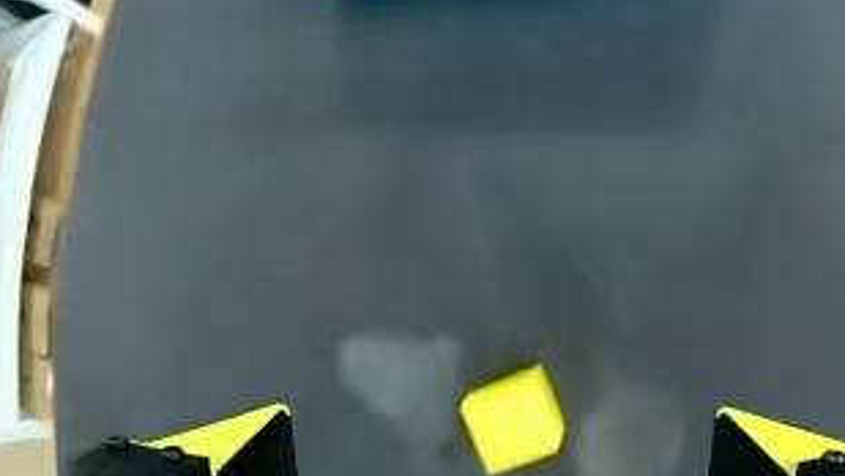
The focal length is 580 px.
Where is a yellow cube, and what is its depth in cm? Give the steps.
Location: (512, 414)
Edges: (471, 439), (557, 404)
Span in the image = √((557 - 471)² + (439 - 404)²) = 93 px
Physical span ≈ 3.6 cm
Depth = focal length · physical span / span in the image = 580 · 3.6 / 93 = 22.5 cm
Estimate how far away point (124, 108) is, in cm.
31.2
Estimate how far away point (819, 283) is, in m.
0.226
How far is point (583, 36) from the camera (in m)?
0.266
